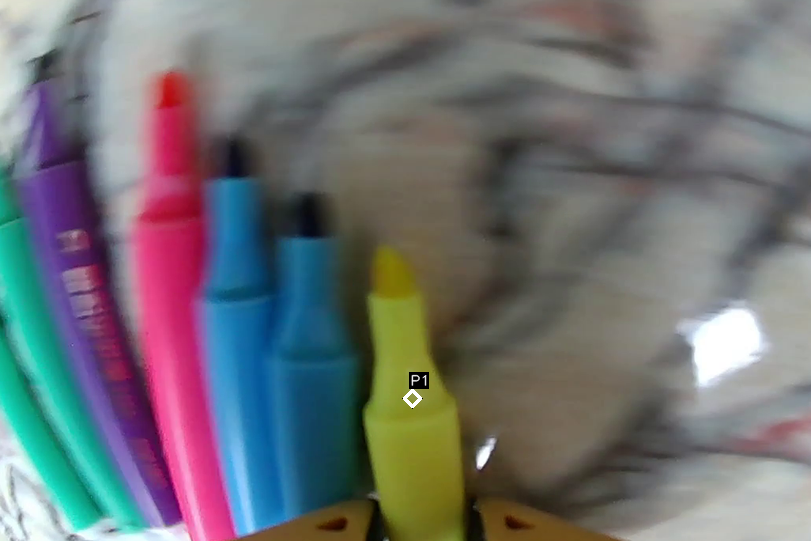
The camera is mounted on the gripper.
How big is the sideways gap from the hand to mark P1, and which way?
It's 0.5 centimeters left.
